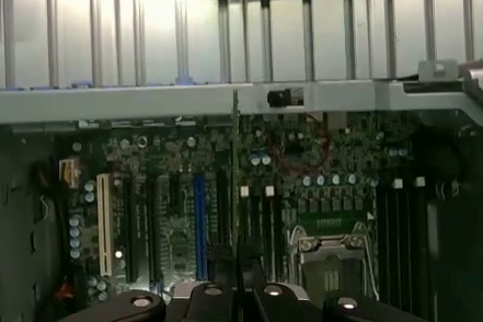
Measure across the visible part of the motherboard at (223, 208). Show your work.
Physical size ≈ 27.7 cm
Edges: (67, 211), (374, 206)
Size in the image = √((374 − 67)² + (211 − 206)²) = 307 px
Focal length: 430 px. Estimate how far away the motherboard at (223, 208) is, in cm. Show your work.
Depth = focal length × physical size / size in the image = 430 × 27.7 / 307 = 38.8 cm
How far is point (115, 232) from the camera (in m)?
0.380
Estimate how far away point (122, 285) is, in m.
0.380
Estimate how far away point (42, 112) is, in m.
0.231
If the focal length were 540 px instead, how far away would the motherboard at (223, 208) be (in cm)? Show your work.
Depth = focal length × physical size / size in the image = 540 × 27.7 / 307 = 48.7 cm
